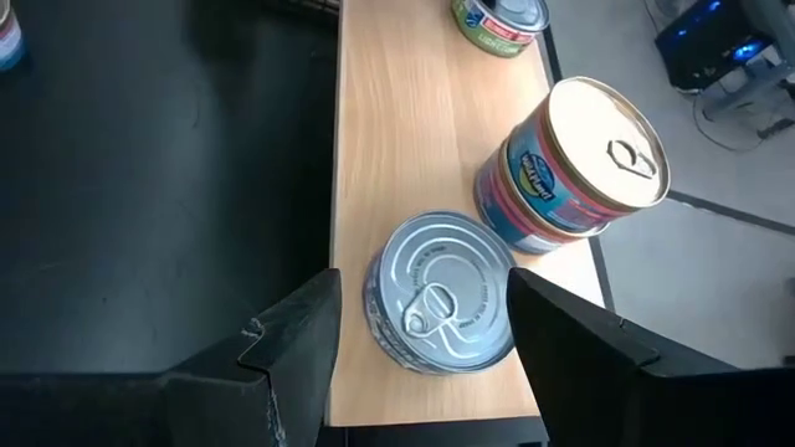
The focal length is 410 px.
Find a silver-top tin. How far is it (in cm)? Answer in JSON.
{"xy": [437, 292], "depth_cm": 20.7}
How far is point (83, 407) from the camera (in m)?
0.034
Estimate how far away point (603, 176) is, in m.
0.211
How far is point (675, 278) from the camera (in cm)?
180.4
